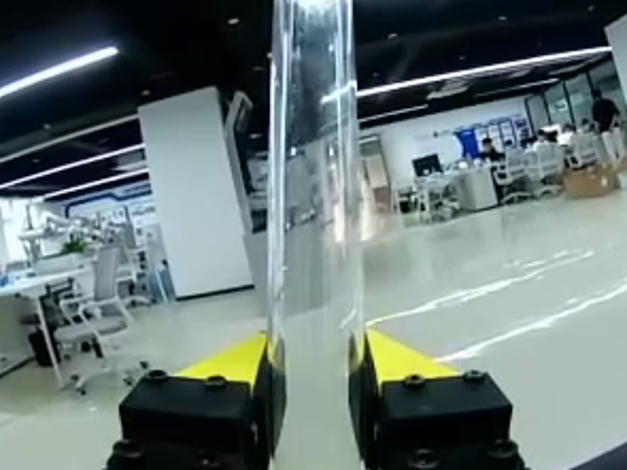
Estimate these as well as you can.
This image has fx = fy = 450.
Question: Measure how much further back pixel (x=449, y=269) is relative to pixel (x=211, y=11). I need it in m. Number only.
Answer: 0.56

Question: Measure how much further back pixel (x=589, y=137) is relative to pixel (x=341, y=22). I need it in m. Number only.
Answer: 5.29

Question: Measure how much further back pixel (x=232, y=198) is relative to pixel (x=343, y=7). I need it in m. Number only.
Answer: 4.87

Question: Say the depth of pixel (x=381, y=30). I need it in m. Number only.
Answer: 4.46

